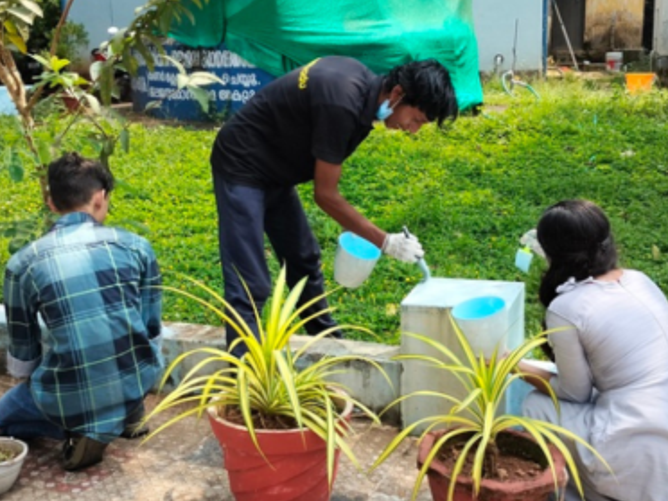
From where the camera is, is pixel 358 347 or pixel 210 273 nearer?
pixel 358 347

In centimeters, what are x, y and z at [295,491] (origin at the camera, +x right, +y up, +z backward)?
(-12, -76, -307)

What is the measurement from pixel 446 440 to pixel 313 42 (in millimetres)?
7783

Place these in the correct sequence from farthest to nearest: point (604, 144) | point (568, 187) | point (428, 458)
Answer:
point (604, 144) → point (568, 187) → point (428, 458)

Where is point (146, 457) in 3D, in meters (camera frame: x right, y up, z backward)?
(-0.72, -0.80, -3.73)

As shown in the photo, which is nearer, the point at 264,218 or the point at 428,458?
the point at 428,458

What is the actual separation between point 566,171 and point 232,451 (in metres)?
4.97

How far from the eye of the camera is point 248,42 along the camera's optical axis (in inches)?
426

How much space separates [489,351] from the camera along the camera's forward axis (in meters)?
3.55

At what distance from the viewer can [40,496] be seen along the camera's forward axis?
135 inches

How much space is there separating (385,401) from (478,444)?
3.08 ft

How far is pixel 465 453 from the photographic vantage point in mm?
2813

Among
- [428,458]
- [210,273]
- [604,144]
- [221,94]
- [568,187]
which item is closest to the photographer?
[428,458]

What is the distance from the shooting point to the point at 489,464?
298cm

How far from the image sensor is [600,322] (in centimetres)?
302

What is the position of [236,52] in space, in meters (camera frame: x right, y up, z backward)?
(-1.11, 2.24, -10.96)

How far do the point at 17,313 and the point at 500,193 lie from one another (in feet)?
13.6

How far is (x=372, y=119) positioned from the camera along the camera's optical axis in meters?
3.80

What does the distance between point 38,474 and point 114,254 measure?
867 mm

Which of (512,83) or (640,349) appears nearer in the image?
(640,349)

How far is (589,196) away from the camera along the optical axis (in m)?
6.69

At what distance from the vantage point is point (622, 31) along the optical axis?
19.2m

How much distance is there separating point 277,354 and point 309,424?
0.25 metres
